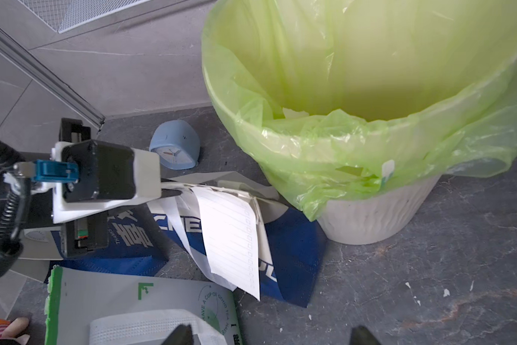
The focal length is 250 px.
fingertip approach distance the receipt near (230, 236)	15 cm
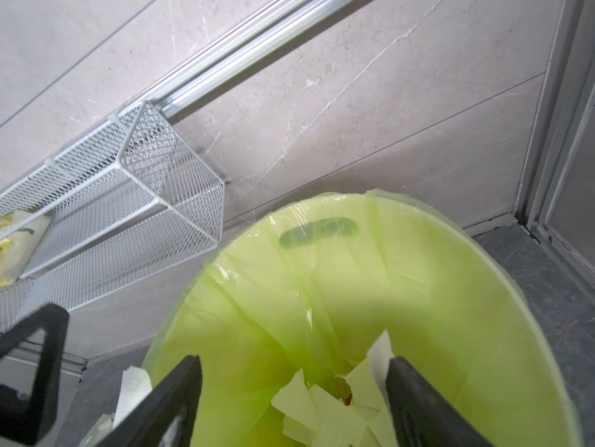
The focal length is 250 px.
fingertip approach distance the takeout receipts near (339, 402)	12 cm
